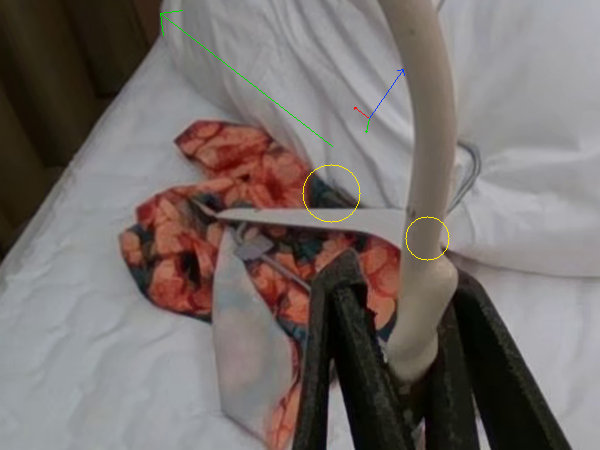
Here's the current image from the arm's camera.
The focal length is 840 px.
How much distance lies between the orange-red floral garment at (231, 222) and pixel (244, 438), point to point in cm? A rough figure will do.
29
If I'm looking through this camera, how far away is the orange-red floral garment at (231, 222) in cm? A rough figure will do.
102
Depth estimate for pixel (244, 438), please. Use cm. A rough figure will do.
84
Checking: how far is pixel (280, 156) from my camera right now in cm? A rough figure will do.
105
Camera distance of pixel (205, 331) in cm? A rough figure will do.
95
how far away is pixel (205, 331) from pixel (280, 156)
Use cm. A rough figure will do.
25
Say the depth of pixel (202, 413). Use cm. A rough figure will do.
87
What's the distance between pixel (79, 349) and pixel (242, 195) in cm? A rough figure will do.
27
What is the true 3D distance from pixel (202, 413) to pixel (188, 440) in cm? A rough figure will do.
3
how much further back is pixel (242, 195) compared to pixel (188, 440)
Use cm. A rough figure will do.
19
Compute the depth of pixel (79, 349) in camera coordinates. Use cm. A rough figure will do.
95
